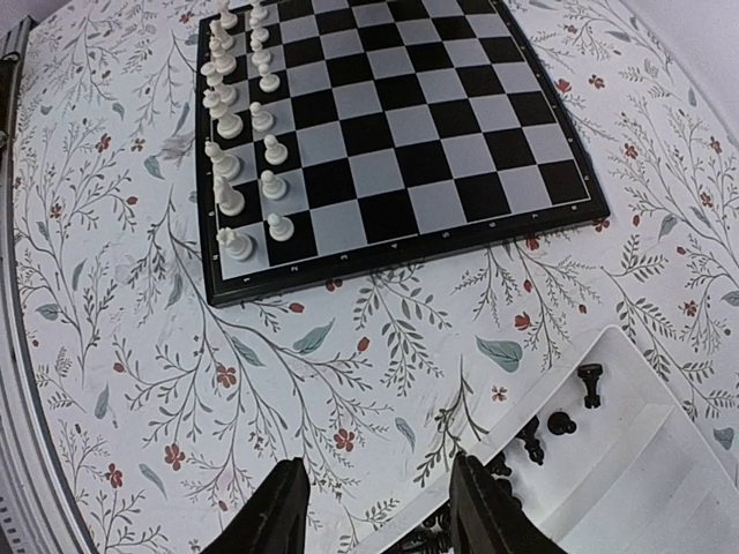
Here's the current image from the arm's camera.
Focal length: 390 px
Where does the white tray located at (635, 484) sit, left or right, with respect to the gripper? Right
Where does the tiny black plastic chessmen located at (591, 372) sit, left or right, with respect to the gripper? Right
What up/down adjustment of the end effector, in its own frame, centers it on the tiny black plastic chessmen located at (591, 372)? Down 6.7 cm
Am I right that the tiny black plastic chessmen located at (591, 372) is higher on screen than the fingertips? Yes
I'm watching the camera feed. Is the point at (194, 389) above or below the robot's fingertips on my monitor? Above
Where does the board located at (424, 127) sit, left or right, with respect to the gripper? Right
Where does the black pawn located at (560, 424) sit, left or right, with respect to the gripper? Right
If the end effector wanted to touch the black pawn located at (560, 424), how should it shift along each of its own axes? Right 12.1 cm; down 9.5 cm; forward 9.7 cm
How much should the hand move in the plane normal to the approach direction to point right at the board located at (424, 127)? Right 3.6 cm; up 6.9 cm
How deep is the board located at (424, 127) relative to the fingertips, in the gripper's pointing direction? 21.7 cm
